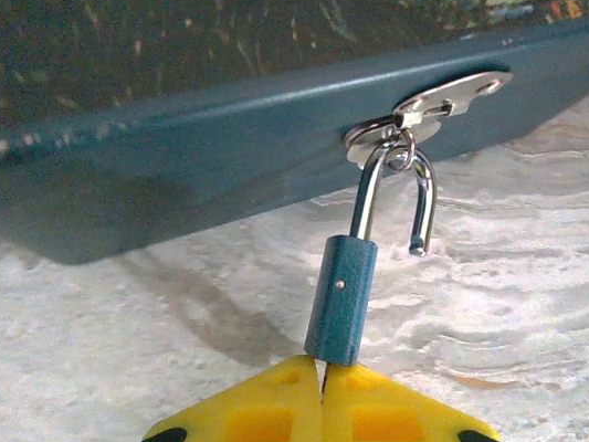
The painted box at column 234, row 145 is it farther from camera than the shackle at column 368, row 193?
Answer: Nope.
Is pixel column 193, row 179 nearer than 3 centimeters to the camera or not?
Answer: Nope.
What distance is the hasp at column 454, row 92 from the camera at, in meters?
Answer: 0.070 meters, roughly.
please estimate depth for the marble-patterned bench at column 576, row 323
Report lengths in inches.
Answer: 5.4 inches from the camera.
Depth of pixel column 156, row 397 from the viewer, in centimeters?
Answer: 11.1 centimeters or so.
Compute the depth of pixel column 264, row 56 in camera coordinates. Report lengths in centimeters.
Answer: 5.4 centimeters, roughly.
